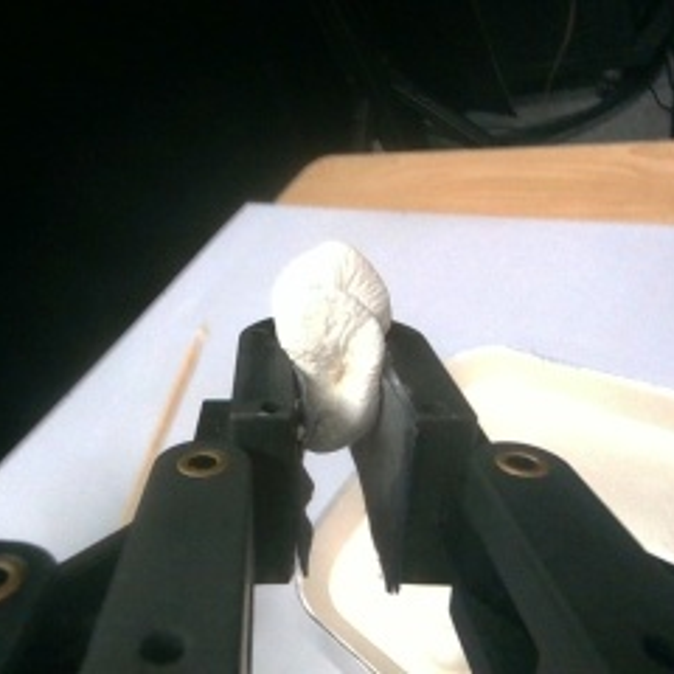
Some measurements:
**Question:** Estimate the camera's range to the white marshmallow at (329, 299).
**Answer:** About 0.094 meters

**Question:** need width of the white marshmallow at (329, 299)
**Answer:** About 0.015 meters

